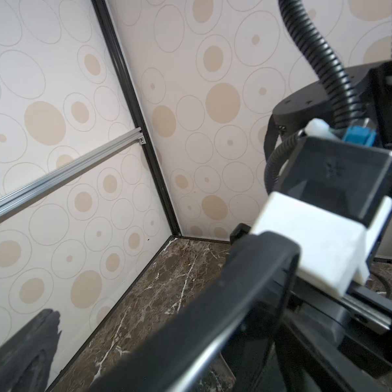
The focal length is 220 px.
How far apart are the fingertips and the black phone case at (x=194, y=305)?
roughly 5.2 cm
